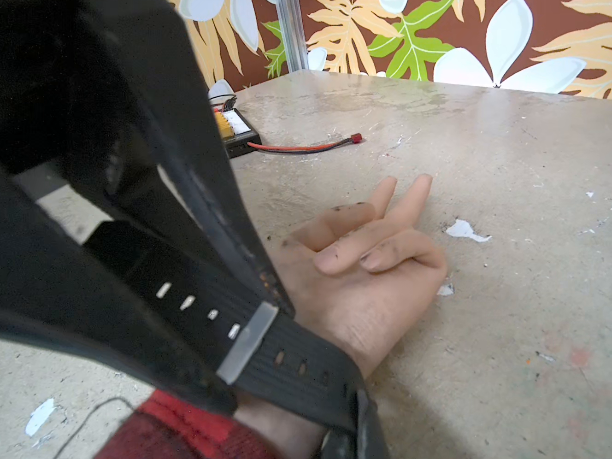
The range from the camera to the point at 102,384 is 18.9 cm.
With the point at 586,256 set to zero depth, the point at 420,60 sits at 38.7 cm.
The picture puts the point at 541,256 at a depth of 18.4 cm.
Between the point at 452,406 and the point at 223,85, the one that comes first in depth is the point at 452,406.
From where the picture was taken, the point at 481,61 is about 48.2 cm away.
